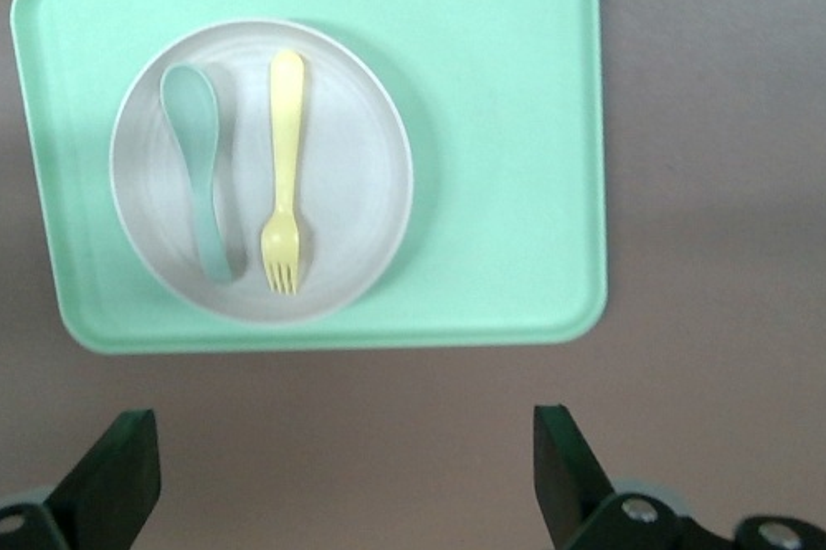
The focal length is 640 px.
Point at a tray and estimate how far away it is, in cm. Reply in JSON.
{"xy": [471, 15], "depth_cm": 39.5}
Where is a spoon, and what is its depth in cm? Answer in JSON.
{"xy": [189, 98], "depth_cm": 40.1}
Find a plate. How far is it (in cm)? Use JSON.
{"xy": [354, 172], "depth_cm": 41.5}
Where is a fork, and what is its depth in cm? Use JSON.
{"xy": [280, 238], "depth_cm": 42.0}
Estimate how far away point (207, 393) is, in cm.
46.4
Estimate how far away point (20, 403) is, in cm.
48.4
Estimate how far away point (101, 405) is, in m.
0.476
